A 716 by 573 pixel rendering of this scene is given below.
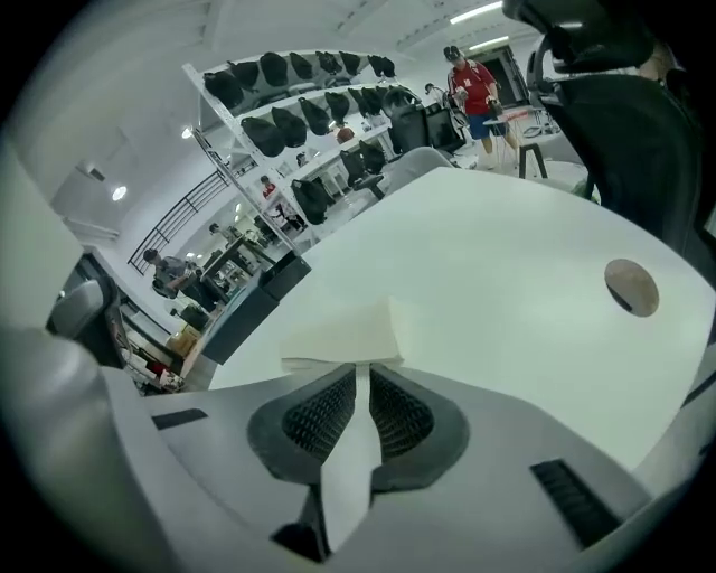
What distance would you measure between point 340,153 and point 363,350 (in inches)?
46.11

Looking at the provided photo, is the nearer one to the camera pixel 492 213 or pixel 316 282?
pixel 492 213

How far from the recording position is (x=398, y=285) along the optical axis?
0.209 metres

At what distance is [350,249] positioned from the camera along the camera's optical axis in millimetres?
365

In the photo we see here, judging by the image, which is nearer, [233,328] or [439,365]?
[439,365]

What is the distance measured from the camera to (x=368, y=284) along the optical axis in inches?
9.56

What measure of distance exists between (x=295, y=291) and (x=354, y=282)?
6.79 inches

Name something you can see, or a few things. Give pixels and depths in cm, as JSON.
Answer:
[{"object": "case", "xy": [348, 330], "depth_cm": 17.6}]

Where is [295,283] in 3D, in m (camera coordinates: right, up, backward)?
(-0.152, -0.003, -0.391)

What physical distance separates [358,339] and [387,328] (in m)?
0.031

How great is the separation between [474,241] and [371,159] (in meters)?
1.181

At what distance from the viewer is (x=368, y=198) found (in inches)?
43.88

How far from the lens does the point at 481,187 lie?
9.84 inches

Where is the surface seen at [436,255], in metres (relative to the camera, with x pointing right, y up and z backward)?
(0.100, 0.035, -0.207)

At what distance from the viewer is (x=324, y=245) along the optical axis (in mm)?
476

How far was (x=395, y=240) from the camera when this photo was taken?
287mm

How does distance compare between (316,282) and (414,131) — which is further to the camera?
(414,131)

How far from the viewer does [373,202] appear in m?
1.126
